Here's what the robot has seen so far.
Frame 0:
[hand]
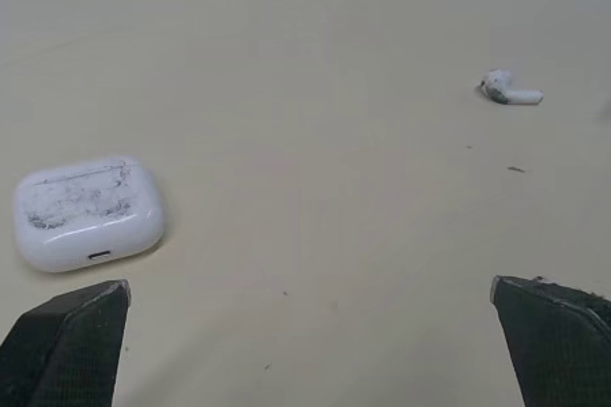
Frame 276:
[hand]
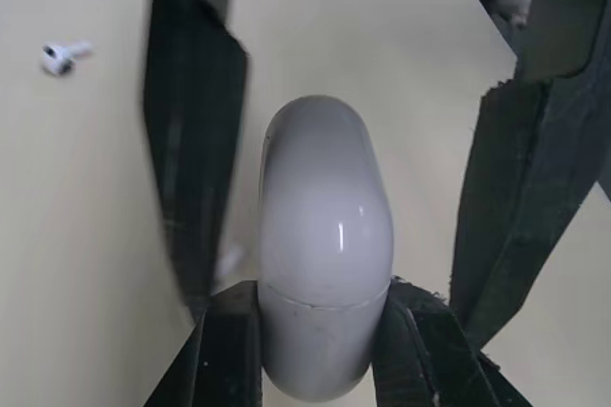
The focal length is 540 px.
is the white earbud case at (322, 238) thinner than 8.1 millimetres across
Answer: No.
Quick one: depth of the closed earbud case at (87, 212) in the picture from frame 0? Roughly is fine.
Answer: The camera sees the closed earbud case at (87, 212) in the picture from frame 0 at a depth of 191 millimetres.
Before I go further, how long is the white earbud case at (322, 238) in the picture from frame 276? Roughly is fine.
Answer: The actual length of the white earbud case at (322, 238) in the picture from frame 276 is close to 52 millimetres.
